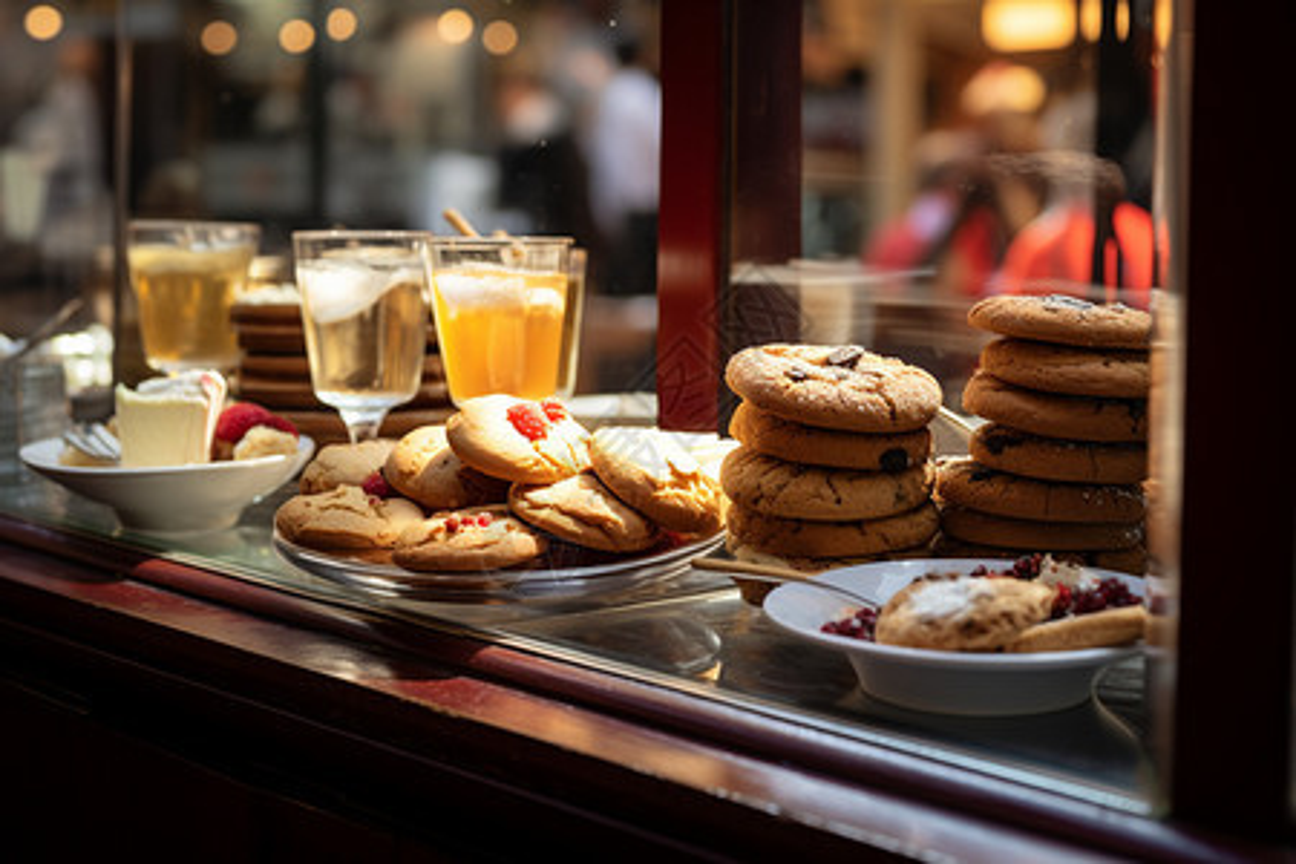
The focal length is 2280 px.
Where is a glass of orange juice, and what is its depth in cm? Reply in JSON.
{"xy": [505, 315], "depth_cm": 132.9}
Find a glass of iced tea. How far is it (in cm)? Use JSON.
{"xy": [364, 321], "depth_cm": 140.0}
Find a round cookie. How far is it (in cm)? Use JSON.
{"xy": [836, 387], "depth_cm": 107.3}
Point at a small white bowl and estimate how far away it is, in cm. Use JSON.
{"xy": [943, 666], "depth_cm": 93.8}
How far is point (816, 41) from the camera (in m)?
1.30
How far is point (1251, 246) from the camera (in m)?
0.83
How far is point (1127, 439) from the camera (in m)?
1.05
